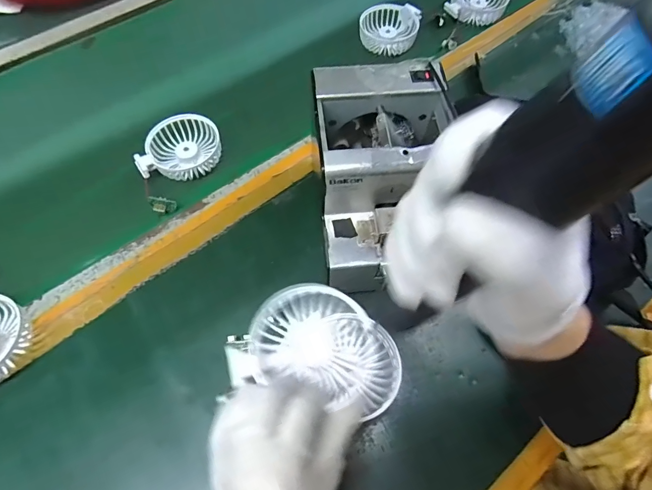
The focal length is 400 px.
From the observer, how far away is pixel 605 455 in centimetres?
27.5

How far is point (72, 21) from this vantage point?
2.023 ft

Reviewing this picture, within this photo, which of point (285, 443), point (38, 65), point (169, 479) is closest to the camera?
point (285, 443)

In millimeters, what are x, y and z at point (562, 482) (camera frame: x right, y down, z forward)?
(219, 219, 377)

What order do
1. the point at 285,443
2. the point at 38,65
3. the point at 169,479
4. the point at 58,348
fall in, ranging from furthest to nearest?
the point at 38,65
the point at 58,348
the point at 169,479
the point at 285,443

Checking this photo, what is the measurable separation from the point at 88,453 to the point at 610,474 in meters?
0.421

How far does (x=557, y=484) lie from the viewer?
37.8 cm

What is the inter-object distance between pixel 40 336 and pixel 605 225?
57.1 centimetres

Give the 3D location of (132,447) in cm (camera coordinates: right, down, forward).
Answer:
(-17.6, 18.2, 36.6)

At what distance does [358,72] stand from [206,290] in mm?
269

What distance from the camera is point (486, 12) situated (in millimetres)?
595

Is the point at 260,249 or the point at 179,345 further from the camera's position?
the point at 260,249

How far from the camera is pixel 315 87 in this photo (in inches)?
14.05

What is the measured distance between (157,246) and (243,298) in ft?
0.387

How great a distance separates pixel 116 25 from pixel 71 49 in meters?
0.074

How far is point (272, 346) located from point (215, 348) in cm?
11.3

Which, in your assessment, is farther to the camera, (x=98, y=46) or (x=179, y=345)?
(x=98, y=46)

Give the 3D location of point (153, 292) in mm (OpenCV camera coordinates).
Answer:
(-184, 50, 425)

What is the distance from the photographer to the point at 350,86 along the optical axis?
35.5 centimetres

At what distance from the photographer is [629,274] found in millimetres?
392

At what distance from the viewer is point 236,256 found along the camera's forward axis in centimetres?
44.7

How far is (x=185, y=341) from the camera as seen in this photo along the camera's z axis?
16.12 inches

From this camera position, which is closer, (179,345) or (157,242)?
(179,345)
